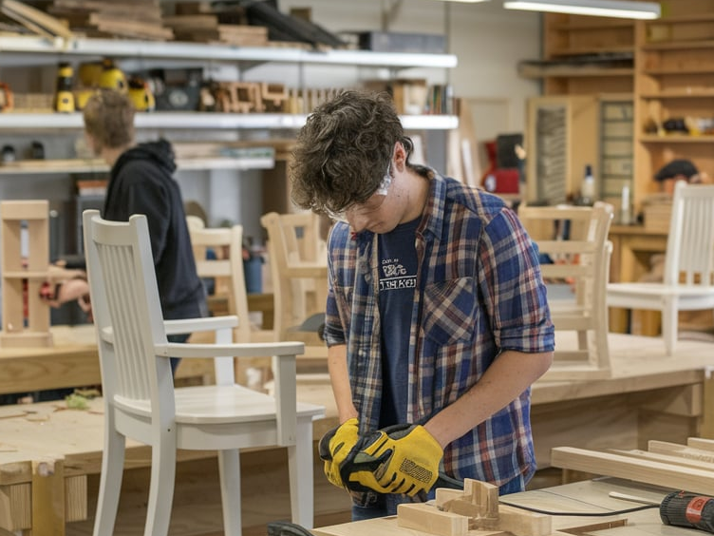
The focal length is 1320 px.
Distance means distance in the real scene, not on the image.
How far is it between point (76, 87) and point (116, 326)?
5136 mm

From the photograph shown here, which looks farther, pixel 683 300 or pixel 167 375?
pixel 683 300

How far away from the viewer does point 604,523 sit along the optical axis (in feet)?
7.50

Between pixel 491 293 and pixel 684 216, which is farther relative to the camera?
pixel 684 216

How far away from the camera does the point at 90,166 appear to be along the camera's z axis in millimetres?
8169

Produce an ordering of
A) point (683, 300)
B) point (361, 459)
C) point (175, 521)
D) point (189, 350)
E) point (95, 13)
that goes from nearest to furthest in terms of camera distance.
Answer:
point (361, 459) < point (189, 350) < point (175, 521) < point (683, 300) < point (95, 13)

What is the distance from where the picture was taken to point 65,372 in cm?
484

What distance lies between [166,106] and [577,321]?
4448 millimetres

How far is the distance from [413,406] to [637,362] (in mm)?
2872

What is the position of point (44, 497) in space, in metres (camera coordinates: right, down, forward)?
(-0.85, 0.62, 3.61)

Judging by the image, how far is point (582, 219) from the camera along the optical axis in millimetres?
5076

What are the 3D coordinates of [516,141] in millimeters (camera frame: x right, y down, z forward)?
(1313, -1046, 10854)

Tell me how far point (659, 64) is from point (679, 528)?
9.43 meters

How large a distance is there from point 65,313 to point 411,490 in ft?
19.1

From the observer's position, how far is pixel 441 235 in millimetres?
2530

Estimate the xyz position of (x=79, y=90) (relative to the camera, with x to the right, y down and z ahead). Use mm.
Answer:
(-1715, -1094, 8223)

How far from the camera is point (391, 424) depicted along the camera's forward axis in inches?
104

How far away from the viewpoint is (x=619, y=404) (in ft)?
17.2

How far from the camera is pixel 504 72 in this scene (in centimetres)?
1161

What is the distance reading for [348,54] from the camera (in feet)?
30.7

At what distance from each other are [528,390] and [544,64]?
9277 mm

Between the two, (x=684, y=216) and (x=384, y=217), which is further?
(x=684, y=216)

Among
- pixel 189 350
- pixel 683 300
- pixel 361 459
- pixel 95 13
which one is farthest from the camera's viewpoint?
pixel 95 13
